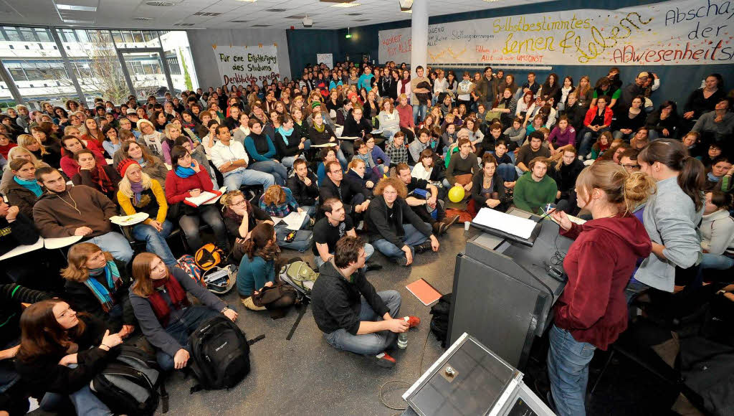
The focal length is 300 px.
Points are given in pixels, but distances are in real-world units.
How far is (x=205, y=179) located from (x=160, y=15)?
6474 mm

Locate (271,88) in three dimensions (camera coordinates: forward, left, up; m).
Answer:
(10.20, 3.23, 4.03)

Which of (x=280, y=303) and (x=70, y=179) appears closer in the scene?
(x=280, y=303)

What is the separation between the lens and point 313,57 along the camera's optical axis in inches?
591

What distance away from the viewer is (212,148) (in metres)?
4.64

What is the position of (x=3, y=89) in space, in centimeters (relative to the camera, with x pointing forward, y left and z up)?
(834, 1003, 328)

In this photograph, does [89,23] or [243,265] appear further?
[89,23]

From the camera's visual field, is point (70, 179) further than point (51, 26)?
No

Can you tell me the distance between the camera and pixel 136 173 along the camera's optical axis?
134 inches

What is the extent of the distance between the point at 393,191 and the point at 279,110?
172 inches

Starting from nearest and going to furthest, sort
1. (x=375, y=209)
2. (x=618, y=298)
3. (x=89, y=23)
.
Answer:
(x=618, y=298)
(x=375, y=209)
(x=89, y=23)

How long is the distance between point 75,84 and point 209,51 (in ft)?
14.8

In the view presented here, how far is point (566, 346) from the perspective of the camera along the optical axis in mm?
1706

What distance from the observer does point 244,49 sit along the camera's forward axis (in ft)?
41.6

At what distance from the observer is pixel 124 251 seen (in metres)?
3.07

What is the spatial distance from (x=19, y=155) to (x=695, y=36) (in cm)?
1161

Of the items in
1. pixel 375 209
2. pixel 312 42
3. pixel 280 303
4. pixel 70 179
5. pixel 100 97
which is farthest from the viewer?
pixel 312 42

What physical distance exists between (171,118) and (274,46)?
8333mm

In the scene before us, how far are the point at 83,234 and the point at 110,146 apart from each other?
299 cm

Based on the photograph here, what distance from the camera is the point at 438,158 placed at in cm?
590

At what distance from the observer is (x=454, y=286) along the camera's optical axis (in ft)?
6.53

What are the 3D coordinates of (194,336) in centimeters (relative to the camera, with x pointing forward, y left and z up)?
(226, 129, -96)

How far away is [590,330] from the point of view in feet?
5.17
